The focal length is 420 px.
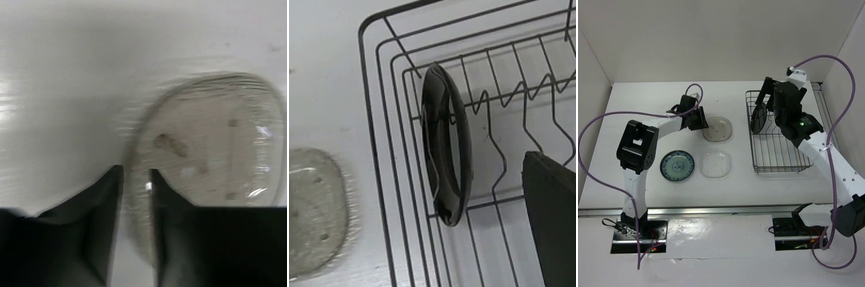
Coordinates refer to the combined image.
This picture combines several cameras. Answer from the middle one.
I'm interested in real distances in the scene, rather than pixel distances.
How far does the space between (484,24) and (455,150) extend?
0.726ft

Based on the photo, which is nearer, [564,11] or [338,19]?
[564,11]

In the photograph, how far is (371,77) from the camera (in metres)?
0.518

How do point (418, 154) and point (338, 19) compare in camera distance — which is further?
point (338, 19)

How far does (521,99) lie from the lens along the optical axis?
0.470 m

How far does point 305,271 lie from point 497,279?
0.206m

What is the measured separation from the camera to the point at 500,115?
470 mm

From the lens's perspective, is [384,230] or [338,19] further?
[338,19]

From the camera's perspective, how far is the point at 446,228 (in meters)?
0.446

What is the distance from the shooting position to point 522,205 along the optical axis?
1.437 ft

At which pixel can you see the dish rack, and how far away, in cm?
[386,174], 47.7 cm

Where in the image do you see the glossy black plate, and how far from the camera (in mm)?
[446,144], 369 mm

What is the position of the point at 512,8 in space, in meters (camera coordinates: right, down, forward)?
(0.098, -0.165, 0.504)

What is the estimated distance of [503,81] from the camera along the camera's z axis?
0.481 meters

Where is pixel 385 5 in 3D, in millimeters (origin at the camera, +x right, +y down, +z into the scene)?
(-63, -184, 545)

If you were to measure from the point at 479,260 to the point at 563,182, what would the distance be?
0.337 metres

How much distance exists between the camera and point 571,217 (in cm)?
10.5

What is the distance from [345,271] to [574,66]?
33.5 centimetres

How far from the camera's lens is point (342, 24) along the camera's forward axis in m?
0.551
